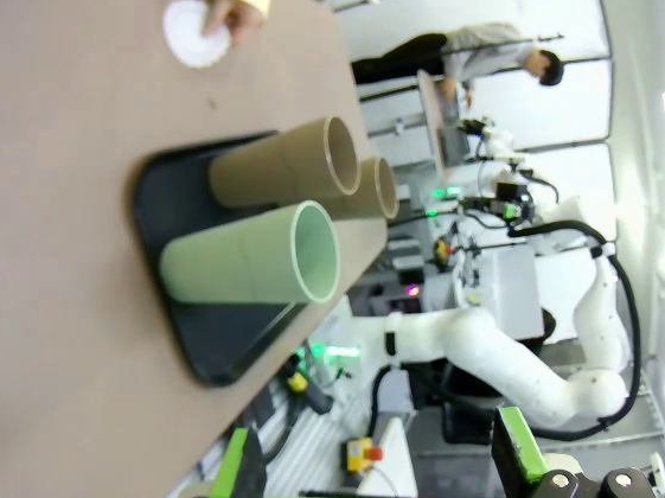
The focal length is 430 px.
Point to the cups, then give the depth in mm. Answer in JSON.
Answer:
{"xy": [253, 253], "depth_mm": 343}

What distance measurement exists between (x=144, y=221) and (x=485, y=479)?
3419 mm

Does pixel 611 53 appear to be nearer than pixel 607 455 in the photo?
No

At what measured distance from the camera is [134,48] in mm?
389

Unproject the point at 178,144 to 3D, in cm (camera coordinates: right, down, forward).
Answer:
(-16.9, -11.6, 44.6)

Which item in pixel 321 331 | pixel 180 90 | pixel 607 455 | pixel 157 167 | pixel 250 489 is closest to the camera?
pixel 250 489

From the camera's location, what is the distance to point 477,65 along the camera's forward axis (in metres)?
2.144

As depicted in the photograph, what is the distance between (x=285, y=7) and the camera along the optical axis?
2.317 feet

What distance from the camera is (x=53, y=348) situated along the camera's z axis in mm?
287

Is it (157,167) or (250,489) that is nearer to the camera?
(250,489)

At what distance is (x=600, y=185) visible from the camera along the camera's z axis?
11.775 ft

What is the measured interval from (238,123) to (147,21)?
189 millimetres

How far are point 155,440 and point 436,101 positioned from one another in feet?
7.100

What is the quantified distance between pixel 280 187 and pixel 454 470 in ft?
11.072

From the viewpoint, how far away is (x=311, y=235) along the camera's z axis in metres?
0.401

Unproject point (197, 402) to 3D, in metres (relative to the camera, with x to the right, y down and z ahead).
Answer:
(-0.145, 0.161, 0.424)

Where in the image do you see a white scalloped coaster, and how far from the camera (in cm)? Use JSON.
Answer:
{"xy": [194, 31], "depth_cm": 48.0}

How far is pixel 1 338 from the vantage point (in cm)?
24.5

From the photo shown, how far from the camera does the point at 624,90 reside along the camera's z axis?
3163 millimetres
